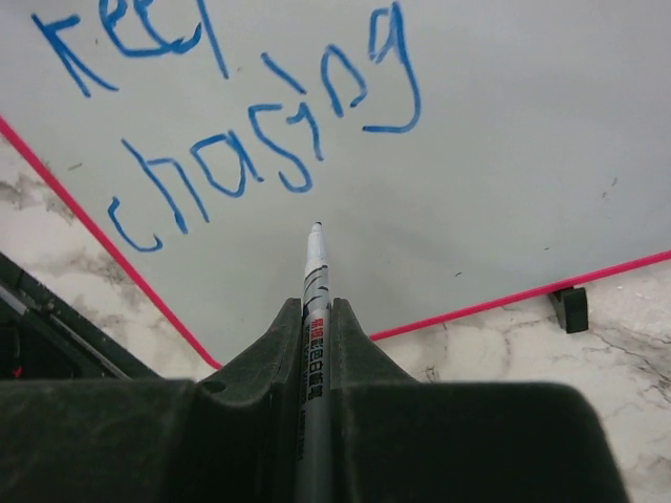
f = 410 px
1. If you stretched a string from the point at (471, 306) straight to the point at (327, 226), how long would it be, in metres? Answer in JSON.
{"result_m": 0.111}
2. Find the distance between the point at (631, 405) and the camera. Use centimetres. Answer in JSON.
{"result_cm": 24.8}
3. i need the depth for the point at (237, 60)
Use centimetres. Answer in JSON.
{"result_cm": 18.1}
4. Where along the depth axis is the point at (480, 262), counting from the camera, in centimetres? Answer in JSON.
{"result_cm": 24.6}
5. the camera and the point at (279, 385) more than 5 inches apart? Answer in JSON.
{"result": false}
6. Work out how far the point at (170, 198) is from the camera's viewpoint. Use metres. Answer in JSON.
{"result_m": 0.231}
